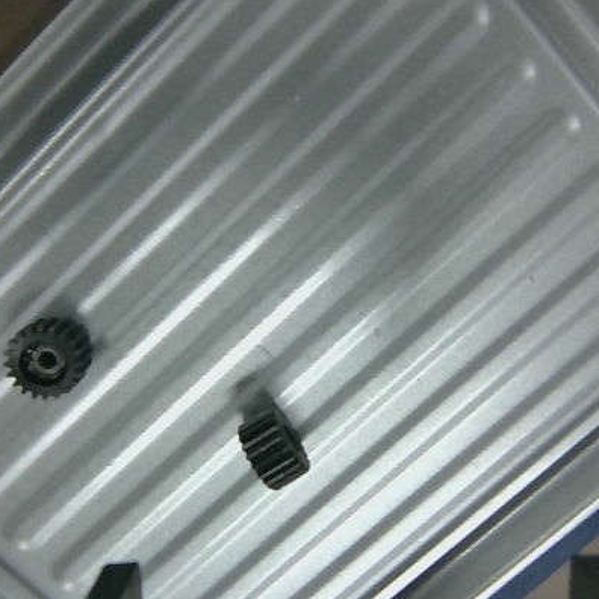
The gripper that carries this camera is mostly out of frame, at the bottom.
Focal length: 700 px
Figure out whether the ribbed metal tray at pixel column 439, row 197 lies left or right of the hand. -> right
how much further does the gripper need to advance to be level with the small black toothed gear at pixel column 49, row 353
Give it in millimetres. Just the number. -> 41
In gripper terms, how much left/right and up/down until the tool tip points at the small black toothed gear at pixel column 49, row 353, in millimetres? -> left by 82 and up by 45
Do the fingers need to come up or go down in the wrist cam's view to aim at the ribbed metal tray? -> up
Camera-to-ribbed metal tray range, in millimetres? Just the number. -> 196
